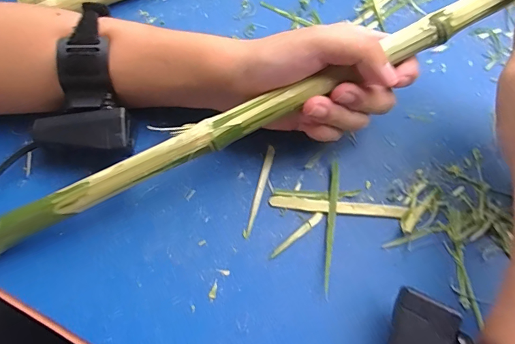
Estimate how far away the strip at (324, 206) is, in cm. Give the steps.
Opposite edges: (268, 201), (405, 213)
Physical size ≈ 10.1 cm
Size in pixels = √((405 - 268)² + (213 - 201)²) = 138 px
Focal length ≈ 390 px
Depth = focal length · physical size / size in pixels = 390 · 10.1 / 138 = 28.5 cm
